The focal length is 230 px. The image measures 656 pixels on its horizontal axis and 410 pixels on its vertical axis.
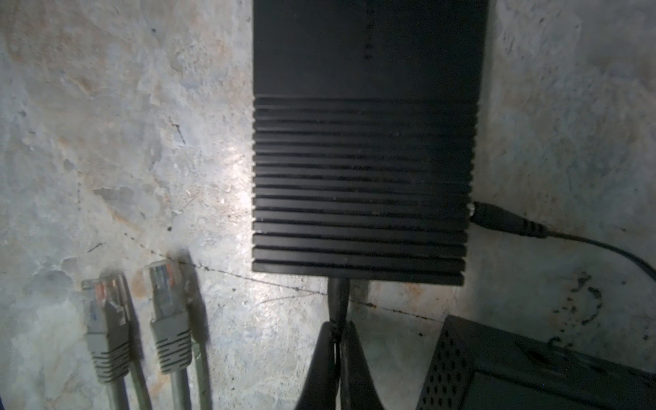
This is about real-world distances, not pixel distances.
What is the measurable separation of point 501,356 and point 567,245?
5.0 centimetres

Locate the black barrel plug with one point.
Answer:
(339,298)

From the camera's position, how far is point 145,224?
104 mm

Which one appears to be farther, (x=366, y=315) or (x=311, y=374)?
(x=366, y=315)

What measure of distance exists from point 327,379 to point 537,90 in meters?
0.12

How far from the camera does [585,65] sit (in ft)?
0.28

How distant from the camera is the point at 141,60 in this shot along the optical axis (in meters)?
0.10

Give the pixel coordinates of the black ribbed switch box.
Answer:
(358,159)

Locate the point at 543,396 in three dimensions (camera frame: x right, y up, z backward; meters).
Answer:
(0.065, -0.058, -0.073)

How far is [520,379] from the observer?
0.07m

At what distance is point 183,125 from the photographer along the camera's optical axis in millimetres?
97

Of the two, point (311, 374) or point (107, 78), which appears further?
point (107, 78)

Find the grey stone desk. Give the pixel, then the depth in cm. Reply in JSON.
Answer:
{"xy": [106, 142], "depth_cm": 10.1}

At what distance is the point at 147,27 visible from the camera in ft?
0.31

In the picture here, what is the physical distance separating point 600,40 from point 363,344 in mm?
143

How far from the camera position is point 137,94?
97 millimetres

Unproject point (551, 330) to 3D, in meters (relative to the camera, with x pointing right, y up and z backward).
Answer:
(0.089, -0.051, -0.096)

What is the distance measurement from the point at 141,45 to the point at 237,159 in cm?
5.8

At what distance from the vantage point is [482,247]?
0.09 m
